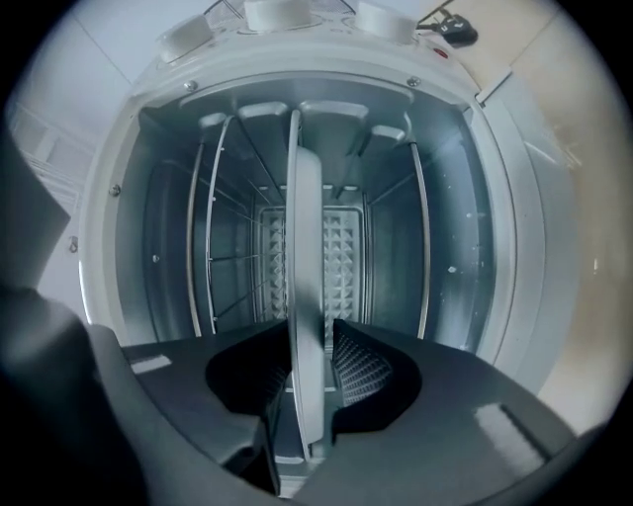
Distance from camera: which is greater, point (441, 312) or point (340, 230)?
It's point (340, 230).
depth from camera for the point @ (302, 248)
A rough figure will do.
9 centimeters.
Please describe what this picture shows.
A wide-angle wrist view shows a dark gripper with textured black pads around a flat, pale panel in front of an open, metal-lined appliance with wire racks inside and white knobs along one edge.
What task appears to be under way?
The gripper appears to be placing a flat, pale panel into the open appliance or removing it.
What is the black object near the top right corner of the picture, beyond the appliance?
It appears to be a black electrical plug.
